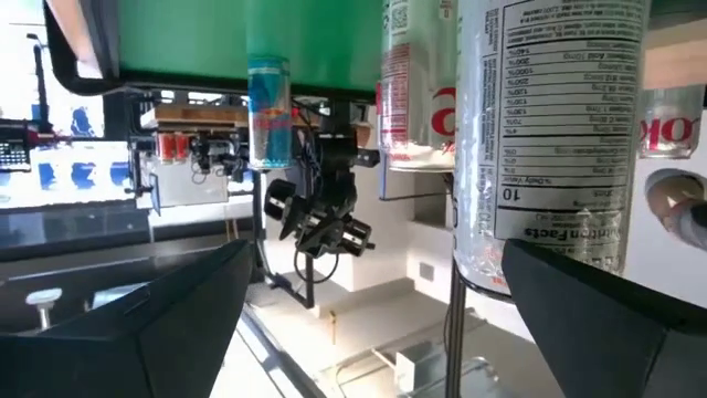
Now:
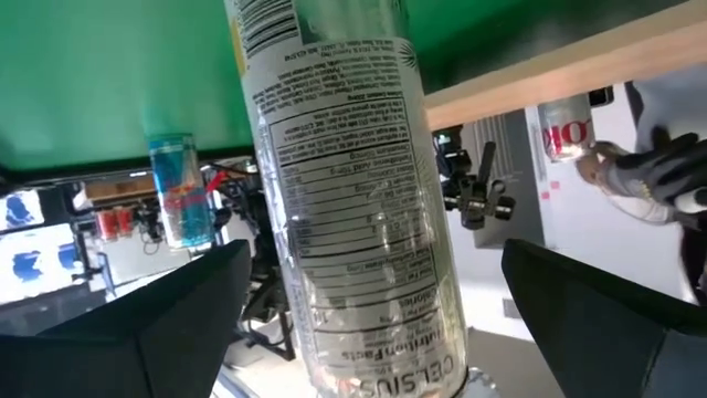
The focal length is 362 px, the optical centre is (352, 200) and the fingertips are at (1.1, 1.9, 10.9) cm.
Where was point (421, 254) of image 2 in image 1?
[622, 153]
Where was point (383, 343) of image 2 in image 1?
[570, 225]
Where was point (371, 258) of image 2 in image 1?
[581, 144]
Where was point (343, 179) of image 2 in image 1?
[574, 65]
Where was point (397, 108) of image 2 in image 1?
[639, 8]
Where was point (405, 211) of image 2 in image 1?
[621, 109]
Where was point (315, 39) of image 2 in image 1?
out of view
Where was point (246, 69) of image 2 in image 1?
out of view
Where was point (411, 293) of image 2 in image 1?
[606, 186]
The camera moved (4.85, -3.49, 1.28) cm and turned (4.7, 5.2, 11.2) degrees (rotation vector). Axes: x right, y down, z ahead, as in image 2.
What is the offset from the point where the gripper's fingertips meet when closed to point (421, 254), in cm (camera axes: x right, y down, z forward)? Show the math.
In image 1: (622, 153)
Lens distortion: small
With the camera's turn undone = (622, 153) rotated by (-4.7, -5.2, -11.2) degrees = (561, 140)
Shift in x = 561 − 421 = 140 px
Pixels from centre = 561 − 352 = 209 px
Depth = (focal length × move right − pixels from centre × move ahead) ÷ shift = (362 × 4.85 − 209 × 1.28) ÷ 140 = (1755.7 − 267.52) ÷ 140 = 1488.18 ÷ 140 = 10.6 cm
Right of the camera = (x − centre x) × depth ÷ focal length = (421 − 352) × 10.6 ÷ 362 = 2.0 cm
Down from the camera = (y − centre y) × depth ÷ focal length = (254 − 200) × 10.6 ÷ 362 = 1.6 cm
Offset = (right, down, depth) − fingertips = (2.0, 1.6, 10.6) − (1.1, 1.9, 10.9) = (0.9, -0.3, -0.3) cm
Between the fingers? yes
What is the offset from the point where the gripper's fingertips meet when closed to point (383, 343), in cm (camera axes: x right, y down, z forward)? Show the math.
In image 1: (570, 225)
Lens distortion: small
With the camera's turn undone = (570, 225) rotated by (-4.7, -5.2, -11.2) degrees = (532, 215)
Shift in x = 532 − 383 = 149 px
Pixels from centre = 532 − 352 = 180 px
Depth = (focal length × move right − pixels from centre × move ahead) ÷ shift = (362 × 4.85 − 180 × 1.28) ÷ 149 = (1755.7 − 230.4) ÷ 149 = 1525.3 ÷ 149 = 10.2 cm
Right of the camera = (x − centre x) × depth ÷ focal length = (383 − 352) × 10.2 ÷ 362 = 0.9 cm
Down from the camera = (y − centre y) × depth ÷ focal length = (343 − 200) × 10.2 ÷ 362 = 4.0 cm
Offset = (right, down, depth) − fingertips = (0.9, 4.0, 10.2) − (1.1, 1.9, 10.9) = (-0.2, 2.1, -0.7) cm
Between the fingers? no
